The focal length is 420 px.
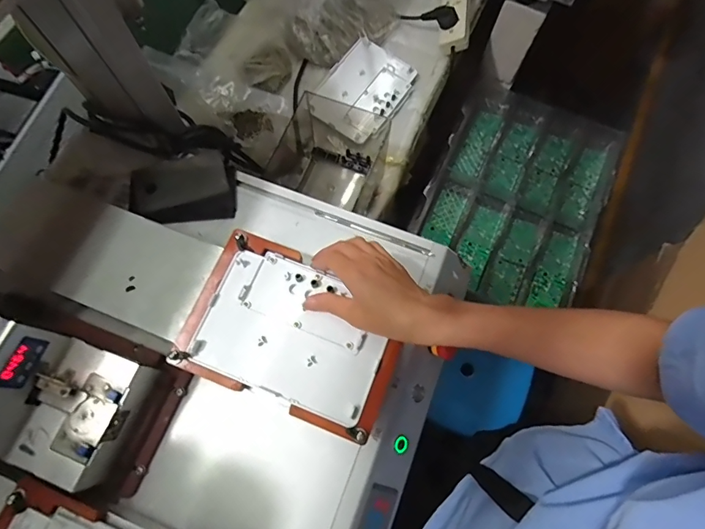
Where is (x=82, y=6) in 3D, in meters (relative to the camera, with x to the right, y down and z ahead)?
(-0.240, -0.229, 0.377)

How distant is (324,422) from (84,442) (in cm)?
22.4

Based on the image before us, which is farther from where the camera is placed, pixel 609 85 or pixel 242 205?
pixel 609 85

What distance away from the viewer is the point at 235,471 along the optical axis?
1.530 ft

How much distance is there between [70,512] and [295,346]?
0.831 feet

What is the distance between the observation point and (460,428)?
90.0 centimetres

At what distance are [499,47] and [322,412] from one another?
0.89 meters

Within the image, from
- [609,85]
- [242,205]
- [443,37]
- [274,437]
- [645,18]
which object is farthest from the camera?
[609,85]

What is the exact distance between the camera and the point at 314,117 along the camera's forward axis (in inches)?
29.10

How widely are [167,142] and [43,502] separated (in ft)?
1.35

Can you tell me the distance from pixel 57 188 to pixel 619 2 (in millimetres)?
1737

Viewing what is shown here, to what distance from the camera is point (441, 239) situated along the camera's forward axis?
88.2 cm

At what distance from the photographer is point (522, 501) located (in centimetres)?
39.9

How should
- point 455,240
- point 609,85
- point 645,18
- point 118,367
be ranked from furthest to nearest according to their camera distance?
point 609,85 > point 645,18 > point 455,240 > point 118,367

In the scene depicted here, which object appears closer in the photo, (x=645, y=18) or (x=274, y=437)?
(x=274, y=437)

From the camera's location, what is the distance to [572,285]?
2.717 feet

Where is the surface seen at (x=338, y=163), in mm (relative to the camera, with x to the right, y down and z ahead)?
(-25, -173, 724)

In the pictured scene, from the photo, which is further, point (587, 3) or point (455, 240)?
point (587, 3)

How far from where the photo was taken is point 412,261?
0.54 meters

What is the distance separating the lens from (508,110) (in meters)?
0.98

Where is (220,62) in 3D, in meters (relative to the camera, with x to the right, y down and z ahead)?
(-0.255, -0.390, 0.820)

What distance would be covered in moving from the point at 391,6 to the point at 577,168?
0.53 meters

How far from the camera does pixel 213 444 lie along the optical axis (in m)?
0.47
